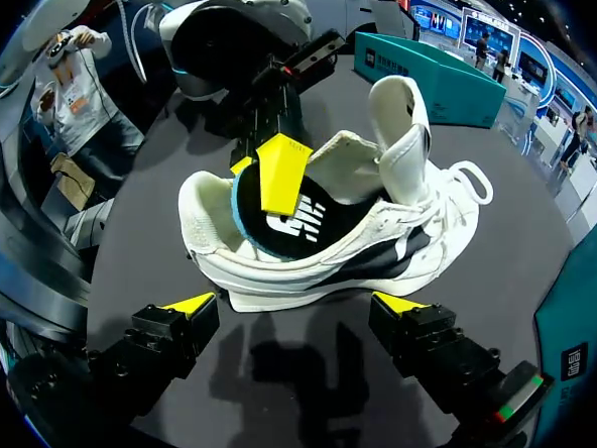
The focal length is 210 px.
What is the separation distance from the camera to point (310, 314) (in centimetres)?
18.1

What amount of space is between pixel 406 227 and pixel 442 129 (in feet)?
1.254

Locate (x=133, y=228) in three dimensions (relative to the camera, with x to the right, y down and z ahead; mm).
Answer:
(-241, 8, 245)

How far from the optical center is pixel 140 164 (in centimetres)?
33.0

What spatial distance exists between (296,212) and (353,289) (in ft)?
0.361

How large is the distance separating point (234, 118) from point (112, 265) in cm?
26.2

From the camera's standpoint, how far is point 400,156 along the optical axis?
8.3 centimetres

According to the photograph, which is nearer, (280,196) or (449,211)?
(280,196)

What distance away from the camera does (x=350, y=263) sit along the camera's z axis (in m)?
0.123

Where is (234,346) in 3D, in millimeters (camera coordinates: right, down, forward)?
(-58, 112, 166)

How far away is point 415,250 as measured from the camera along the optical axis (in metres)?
0.148

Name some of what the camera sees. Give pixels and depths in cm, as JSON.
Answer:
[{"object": "insole", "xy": [294, 220], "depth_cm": 12.2}, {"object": "shoe", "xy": [320, 255], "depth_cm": 11.0}]

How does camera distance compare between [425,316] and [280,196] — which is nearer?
[425,316]

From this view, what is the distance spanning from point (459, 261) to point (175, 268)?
325 millimetres

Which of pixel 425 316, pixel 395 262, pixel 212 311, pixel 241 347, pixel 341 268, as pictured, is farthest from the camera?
pixel 241 347

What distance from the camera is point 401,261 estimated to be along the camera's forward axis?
0.150m

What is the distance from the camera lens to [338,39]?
0.301 feet

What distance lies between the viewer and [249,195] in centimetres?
10.7
